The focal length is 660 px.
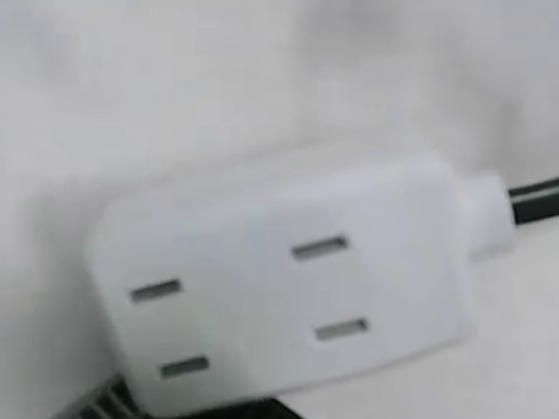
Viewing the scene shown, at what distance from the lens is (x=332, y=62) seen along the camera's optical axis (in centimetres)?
9.1

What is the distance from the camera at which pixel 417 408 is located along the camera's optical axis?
0.117 m

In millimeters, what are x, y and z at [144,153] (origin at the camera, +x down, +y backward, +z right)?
(-8, -95, -19)

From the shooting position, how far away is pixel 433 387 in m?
0.115

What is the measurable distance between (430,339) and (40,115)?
0.225 feet

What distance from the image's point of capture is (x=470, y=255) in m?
0.103

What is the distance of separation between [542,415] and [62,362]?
0.274 feet

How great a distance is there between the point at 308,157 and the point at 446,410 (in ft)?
0.176

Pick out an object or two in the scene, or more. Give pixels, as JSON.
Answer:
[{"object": "white outlet socket block", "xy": [295, 303]}]

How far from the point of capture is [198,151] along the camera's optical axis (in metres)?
0.095

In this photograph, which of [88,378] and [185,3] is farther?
[88,378]

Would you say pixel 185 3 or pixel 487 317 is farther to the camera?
pixel 487 317

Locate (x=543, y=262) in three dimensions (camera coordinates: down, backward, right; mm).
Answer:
(8, -106, 41)

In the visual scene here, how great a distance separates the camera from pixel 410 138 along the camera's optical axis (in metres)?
0.097

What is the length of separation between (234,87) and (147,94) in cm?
1.2

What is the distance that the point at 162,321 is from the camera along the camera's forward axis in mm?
102

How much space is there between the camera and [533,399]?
0.117m
